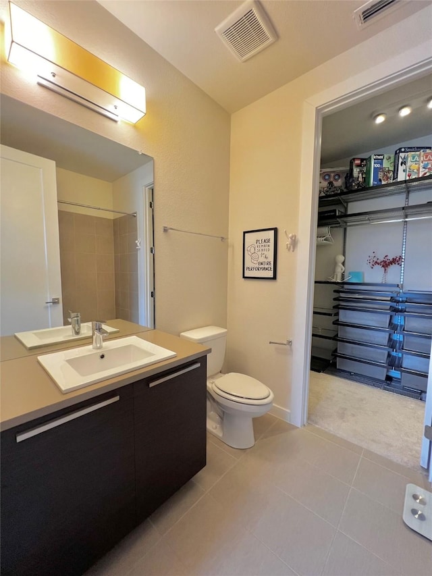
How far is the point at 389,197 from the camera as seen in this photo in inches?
101

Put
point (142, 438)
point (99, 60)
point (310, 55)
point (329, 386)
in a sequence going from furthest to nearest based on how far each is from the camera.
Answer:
point (329, 386), point (310, 55), point (99, 60), point (142, 438)

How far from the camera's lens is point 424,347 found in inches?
91.6

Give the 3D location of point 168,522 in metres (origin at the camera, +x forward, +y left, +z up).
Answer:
(1.15, 0.24, -1.19)

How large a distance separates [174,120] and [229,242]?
1.08m

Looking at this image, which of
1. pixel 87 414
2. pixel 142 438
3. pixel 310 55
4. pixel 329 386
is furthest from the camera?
pixel 329 386

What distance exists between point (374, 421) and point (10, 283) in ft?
9.07

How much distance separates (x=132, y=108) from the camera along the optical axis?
1.39 m

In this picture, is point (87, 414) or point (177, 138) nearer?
point (87, 414)

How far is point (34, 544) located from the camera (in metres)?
0.74

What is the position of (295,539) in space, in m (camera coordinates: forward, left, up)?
(1.08, -0.38, -1.20)

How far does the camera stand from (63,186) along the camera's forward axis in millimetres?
1243

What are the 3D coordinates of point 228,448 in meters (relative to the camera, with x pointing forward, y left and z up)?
(1.65, -0.09, -1.17)

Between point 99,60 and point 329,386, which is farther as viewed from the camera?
point 329,386

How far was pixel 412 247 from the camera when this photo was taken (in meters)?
2.44

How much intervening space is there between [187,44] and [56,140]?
3.55ft

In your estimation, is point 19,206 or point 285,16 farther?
point 285,16

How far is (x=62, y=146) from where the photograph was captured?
1227 mm

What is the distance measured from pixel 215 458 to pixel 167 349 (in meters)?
0.92

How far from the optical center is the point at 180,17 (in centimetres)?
133

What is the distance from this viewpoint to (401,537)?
1.09 metres

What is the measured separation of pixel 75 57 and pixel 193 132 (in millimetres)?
865

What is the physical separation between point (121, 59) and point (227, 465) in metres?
2.65
